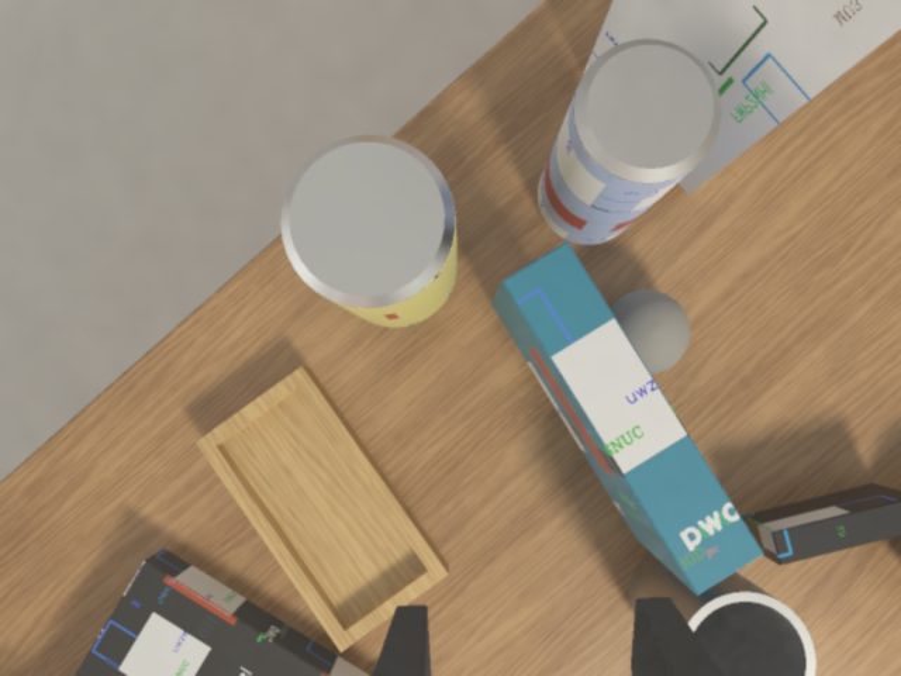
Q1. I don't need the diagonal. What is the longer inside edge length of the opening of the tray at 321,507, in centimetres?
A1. 11.4 cm

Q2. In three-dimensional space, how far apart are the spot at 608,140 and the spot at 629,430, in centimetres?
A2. 11.1 cm

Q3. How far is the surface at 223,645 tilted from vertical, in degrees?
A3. 90°

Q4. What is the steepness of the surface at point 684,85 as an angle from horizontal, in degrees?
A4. 0°

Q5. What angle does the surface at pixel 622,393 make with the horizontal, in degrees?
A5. 0°

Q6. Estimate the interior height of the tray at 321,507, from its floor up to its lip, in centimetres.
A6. 1.1 cm

